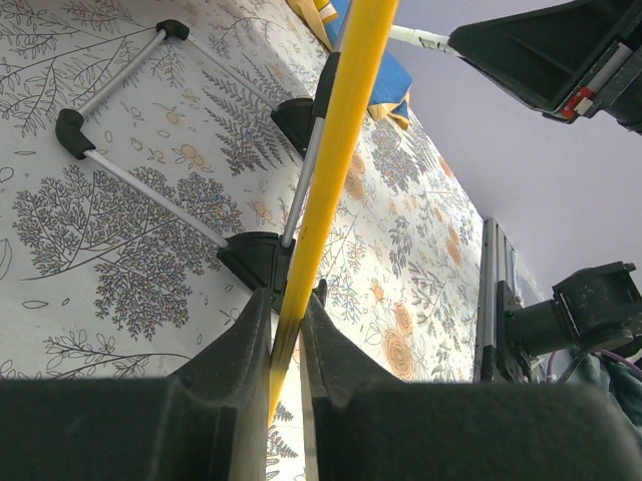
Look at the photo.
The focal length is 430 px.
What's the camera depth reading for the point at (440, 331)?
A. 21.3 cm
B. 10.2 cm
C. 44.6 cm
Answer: C. 44.6 cm
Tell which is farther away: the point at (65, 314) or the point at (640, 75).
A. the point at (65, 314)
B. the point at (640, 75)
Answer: B. the point at (640, 75)
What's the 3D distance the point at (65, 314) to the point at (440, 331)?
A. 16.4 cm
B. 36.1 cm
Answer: B. 36.1 cm
